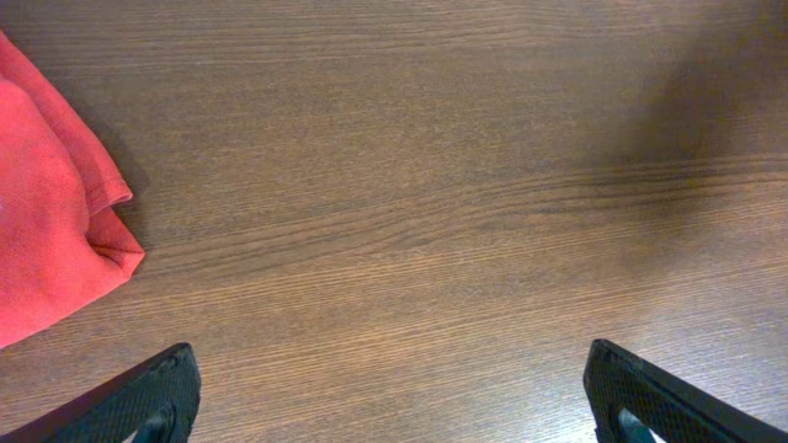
Operator: how much further does the gripper need to advance to be level with the red garment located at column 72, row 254
[cm]
Robot: 13.6 centimeters
Operator: L/R offset to the red garment from the tips in cm?
Robot: 19.6 centimeters left
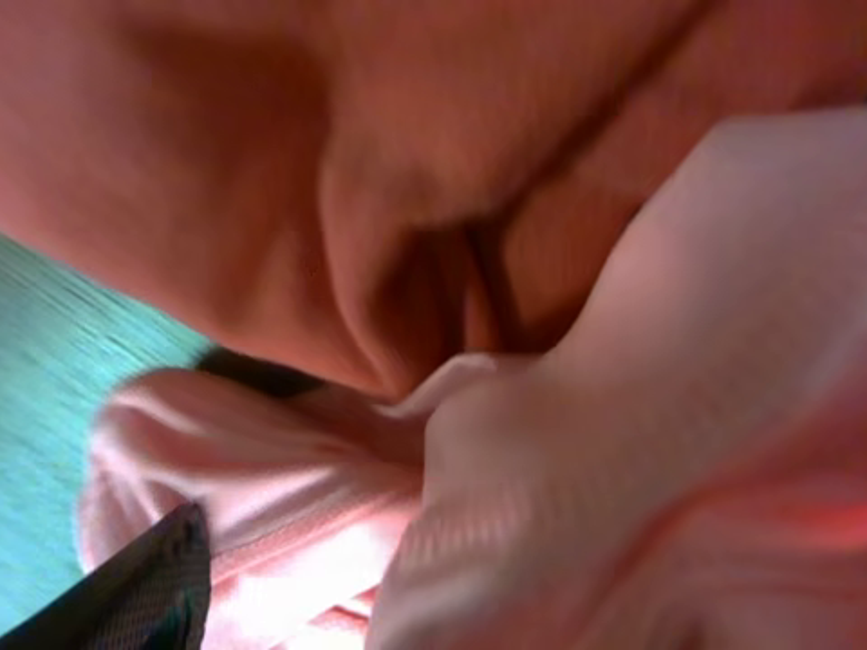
Operator: how much further does the gripper need to advance to be level with the red garment located at column 353, row 174
[cm]
Robot: 1.5 centimeters
Operator: L/R offset to the red garment located at column 353, row 174 from the tips in cm?
Robot: 0.4 centimeters left
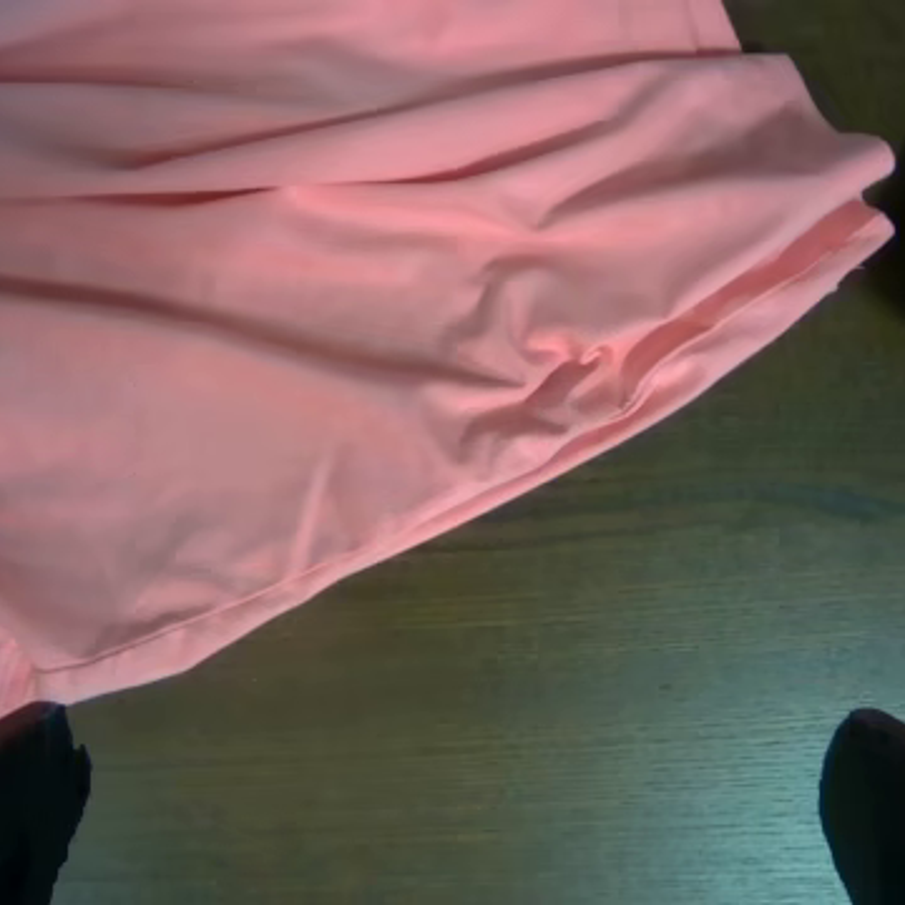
Operator: how much further does the gripper need to advance to be level with the pink fabric located at column 169, row 287
[cm]
Robot: 21.9 centimeters
Operator: L/R offset to the pink fabric located at column 169, row 287 from the tips in cm?
Robot: 10.3 centimeters left
